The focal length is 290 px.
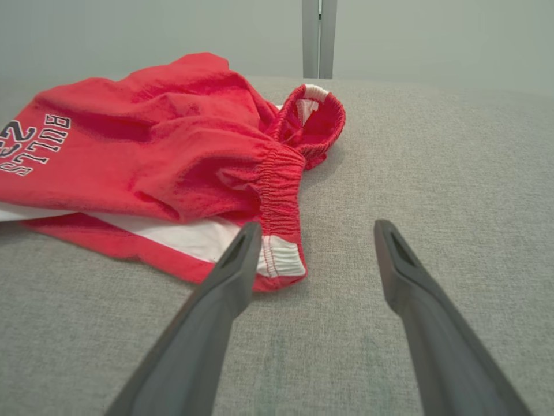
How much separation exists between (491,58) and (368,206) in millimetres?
668

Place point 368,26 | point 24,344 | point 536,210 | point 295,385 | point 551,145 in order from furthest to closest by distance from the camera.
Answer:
1. point 368,26
2. point 551,145
3. point 536,210
4. point 24,344
5. point 295,385

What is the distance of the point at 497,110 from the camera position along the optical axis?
31.1 cm

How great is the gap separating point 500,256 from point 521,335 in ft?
0.165

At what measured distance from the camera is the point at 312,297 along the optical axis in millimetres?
160

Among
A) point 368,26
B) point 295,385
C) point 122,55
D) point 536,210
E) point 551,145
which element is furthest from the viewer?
point 122,55

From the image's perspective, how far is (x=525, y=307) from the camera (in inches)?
5.68

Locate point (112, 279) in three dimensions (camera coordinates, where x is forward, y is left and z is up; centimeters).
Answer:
(17.7, 9.7, -4.3)

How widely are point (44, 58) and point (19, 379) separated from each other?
92.7 cm

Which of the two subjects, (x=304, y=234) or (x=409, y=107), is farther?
(x=409, y=107)

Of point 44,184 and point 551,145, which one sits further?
point 551,145

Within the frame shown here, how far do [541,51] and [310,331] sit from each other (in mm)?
817

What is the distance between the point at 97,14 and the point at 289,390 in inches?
34.70

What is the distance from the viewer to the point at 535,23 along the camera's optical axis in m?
0.525

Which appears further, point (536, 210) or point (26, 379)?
point (536, 210)

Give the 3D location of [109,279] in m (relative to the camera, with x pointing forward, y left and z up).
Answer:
(0.178, 0.099, -0.042)

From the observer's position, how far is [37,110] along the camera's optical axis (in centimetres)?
24.3

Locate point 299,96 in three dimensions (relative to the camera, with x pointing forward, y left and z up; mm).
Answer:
(222, -18, 87)

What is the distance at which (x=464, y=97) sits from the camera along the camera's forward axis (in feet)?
1.131

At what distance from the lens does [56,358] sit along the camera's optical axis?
15.4 centimetres

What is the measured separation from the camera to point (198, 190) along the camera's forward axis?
6.20 inches

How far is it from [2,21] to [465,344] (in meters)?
1.108

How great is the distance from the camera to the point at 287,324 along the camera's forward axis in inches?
6.00
